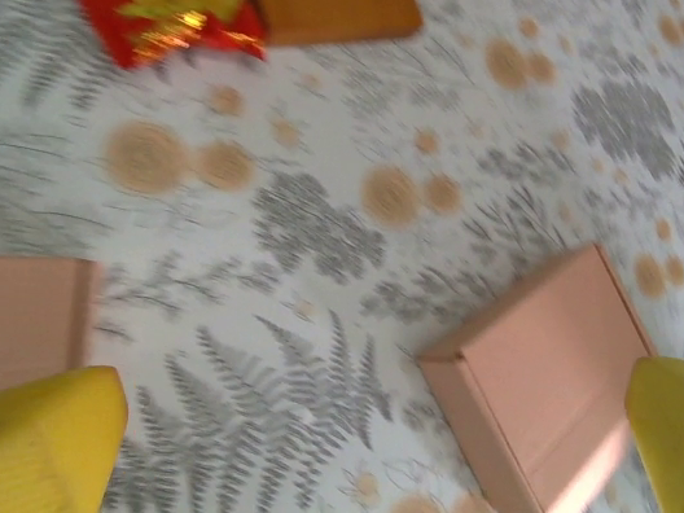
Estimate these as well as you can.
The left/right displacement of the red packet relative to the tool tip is 11.3 centimeters left.
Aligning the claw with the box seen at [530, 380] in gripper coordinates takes 9.3 centimeters right and 14.7 centimeters down.
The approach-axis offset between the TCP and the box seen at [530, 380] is 14.7 centimeters.
